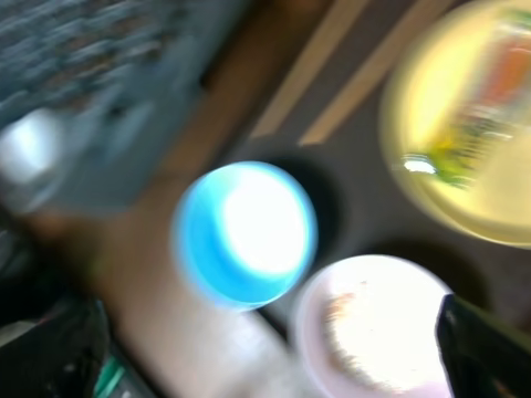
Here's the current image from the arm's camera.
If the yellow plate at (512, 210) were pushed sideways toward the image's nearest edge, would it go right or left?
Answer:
right
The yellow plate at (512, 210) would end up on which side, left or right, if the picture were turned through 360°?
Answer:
right
